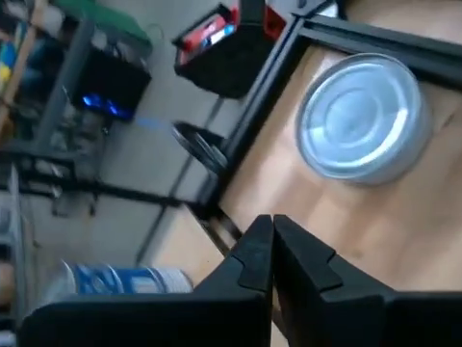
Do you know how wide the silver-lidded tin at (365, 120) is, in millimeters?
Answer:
~87 millimeters
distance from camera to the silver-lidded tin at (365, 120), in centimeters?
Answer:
~20.1 centimeters
